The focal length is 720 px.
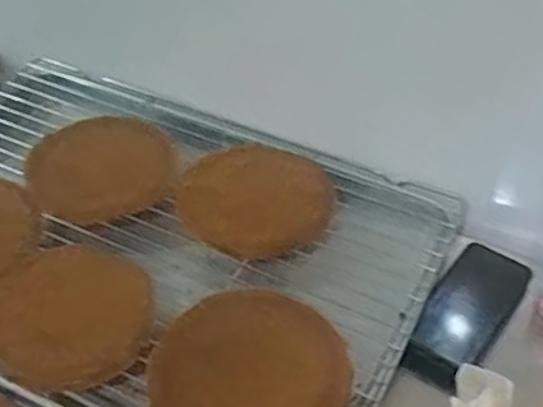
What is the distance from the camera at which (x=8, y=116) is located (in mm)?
941

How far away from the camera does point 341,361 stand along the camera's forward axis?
2.034ft

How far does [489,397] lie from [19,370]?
44.1 cm

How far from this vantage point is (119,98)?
1.037 m

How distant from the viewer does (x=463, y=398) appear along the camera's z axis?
0.642 meters

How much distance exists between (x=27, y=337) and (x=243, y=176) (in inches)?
11.38

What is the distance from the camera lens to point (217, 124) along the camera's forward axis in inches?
36.76

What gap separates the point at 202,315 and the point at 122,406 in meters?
0.113

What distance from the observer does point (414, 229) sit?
0.804m

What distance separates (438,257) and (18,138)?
0.551 meters

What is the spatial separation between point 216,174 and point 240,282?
0.462 feet

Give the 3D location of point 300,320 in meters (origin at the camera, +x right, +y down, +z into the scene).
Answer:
(0.026, 0.109, 0.653)

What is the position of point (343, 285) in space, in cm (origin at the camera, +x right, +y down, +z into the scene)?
(8.1, 9.5, 81.4)

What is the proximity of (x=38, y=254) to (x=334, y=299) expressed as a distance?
325 mm

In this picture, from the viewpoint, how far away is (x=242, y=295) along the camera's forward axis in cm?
68.2

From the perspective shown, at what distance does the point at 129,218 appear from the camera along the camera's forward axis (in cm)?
79.0

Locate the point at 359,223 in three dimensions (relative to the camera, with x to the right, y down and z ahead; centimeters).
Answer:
(9.9, 2.5, 81.9)

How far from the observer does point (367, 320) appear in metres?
0.760
